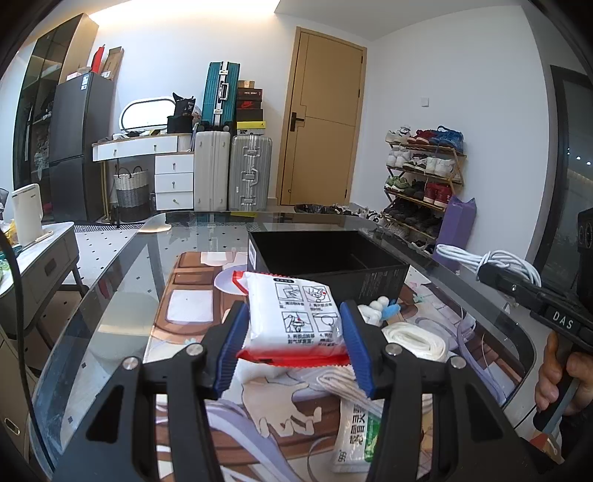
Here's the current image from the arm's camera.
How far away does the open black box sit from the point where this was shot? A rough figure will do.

35 cm

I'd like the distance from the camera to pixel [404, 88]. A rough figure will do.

167 cm

